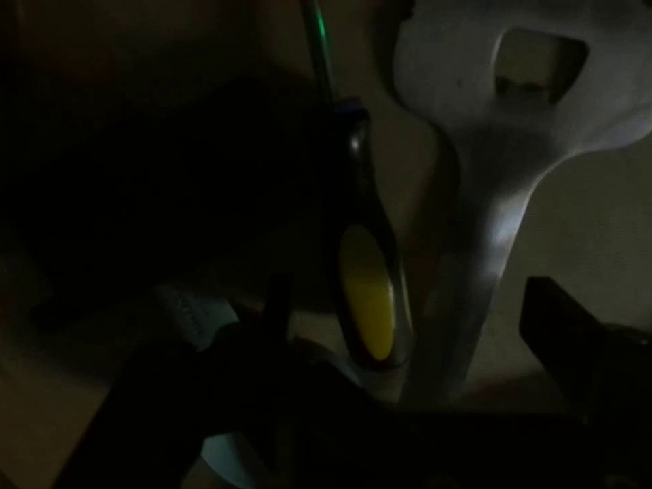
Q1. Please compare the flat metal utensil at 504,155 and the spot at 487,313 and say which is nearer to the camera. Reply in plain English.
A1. From the camera's viewpoint, the closer of the flat metal utensil at 504,155 and the spot at 487,313 is the flat metal utensil at 504,155.

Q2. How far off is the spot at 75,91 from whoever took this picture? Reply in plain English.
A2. The spot at 75,91 lies at roughly 17.6 centimeters from the camera.

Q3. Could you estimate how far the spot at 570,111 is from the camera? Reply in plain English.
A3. Judging by eye, the spot at 570,111 is 16.2 centimeters from the camera.

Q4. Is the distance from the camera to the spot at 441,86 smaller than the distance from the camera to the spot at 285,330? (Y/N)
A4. N.

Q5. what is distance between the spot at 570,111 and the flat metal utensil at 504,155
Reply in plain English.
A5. As the crow flies, the spot at 570,111 to the flat metal utensil at 504,155 is 2.3 centimeters.

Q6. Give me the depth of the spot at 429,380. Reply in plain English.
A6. Seen from the camera, the spot at 429,380 lies at a depth of 20.8 centimeters.

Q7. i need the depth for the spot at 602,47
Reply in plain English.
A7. The camera depth at the spot at 602,47 is 15.4 centimeters.

